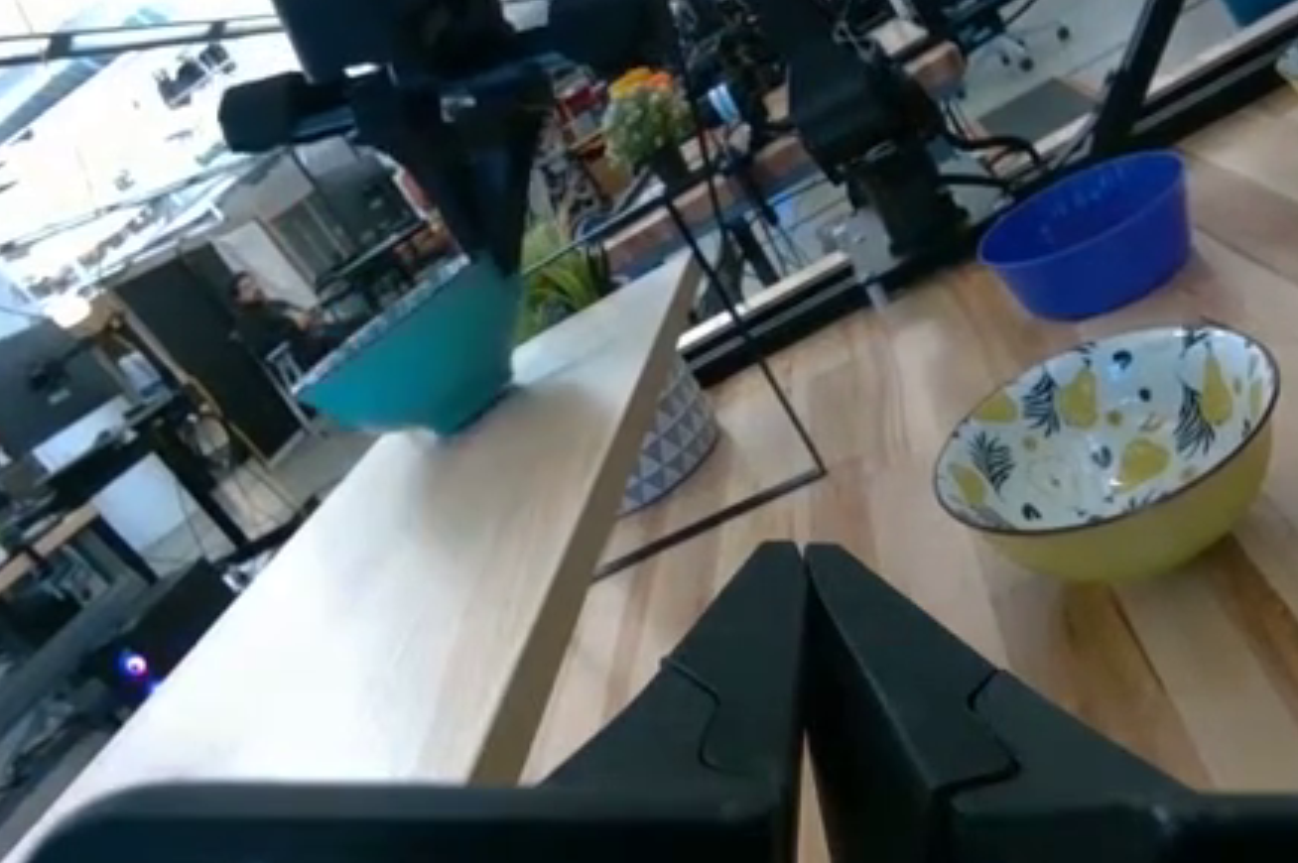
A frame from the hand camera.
Q1. Quick check: the mini bowl at (1100, 468) wider than 8.7 centimeters? Return a boolean.
A1. true

Q2. Please tell me the depth of the mini bowl at (1100, 468) as seen from the camera.
A2. 38.2 centimeters

